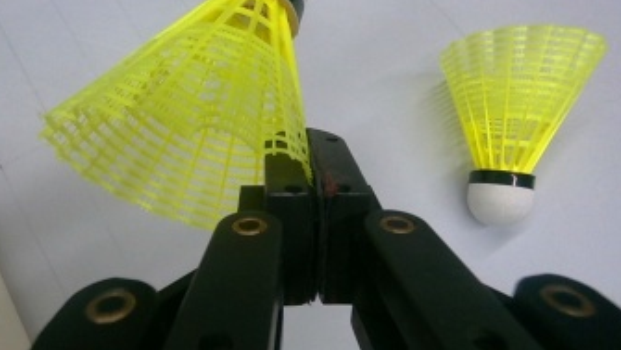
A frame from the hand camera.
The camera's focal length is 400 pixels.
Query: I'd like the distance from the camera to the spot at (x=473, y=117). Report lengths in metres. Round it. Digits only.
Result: 0.18
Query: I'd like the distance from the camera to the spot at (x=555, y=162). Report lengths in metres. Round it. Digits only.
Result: 0.21
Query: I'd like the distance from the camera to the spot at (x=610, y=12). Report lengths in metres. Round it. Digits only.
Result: 0.25
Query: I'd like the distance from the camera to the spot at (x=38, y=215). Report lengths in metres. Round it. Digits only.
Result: 0.18
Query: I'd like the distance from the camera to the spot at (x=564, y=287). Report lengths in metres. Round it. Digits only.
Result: 0.07
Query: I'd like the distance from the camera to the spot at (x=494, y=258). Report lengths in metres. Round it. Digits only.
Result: 0.19
